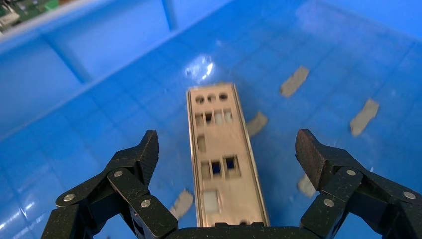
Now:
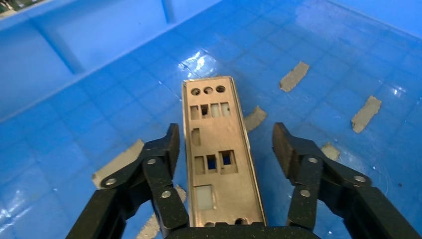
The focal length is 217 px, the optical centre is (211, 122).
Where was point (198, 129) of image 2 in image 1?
[203, 136]
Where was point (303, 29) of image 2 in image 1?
[303, 33]
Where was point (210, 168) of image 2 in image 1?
[215, 173]
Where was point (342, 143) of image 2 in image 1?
[341, 146]
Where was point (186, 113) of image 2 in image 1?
[191, 121]
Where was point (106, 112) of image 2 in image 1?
[114, 120]
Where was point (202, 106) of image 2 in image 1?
[206, 113]
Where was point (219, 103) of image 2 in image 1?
[222, 110]
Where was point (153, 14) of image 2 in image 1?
[156, 23]
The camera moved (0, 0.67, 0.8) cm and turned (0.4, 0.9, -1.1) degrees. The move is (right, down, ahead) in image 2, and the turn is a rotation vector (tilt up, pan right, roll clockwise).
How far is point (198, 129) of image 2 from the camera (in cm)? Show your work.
Same point in image 1: (203, 136)
Lens distortion: small
With the camera's turn undone = (203, 136) rotated by (-0.4, -0.9, 1.1) degrees = (199, 137)
Shift in y = 137 − 129 = 8 px, too small to triangulate
Depth by eye ≈ 16.7 cm
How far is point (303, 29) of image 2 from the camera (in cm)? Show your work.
Same point in image 1: (303, 33)
Lens distortion: small
With the camera's turn undone = (303, 33) rotated by (-0.4, -0.9, 1.1) degrees = (300, 37)
Shift in y = 37 − 29 = 8 px, too small to triangulate
Depth by eye ≈ 25.1 cm
